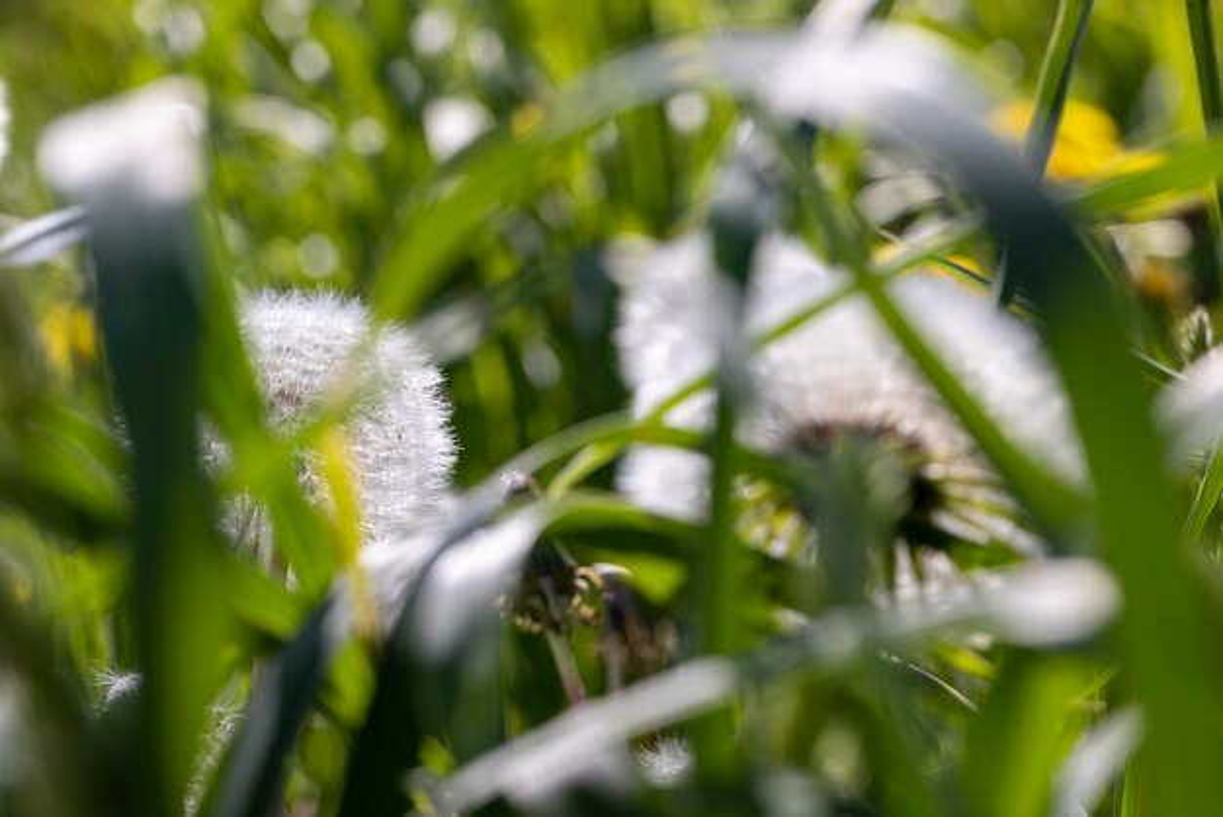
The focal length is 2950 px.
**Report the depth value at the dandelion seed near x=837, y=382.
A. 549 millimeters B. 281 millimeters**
B

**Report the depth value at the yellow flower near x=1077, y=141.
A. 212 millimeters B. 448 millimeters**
B

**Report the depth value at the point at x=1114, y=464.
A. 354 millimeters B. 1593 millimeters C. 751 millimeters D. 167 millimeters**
D

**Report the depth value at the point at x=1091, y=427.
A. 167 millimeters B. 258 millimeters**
A

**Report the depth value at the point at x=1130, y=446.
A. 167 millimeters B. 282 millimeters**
A

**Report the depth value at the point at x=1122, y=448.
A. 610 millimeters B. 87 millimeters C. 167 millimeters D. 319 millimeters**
C

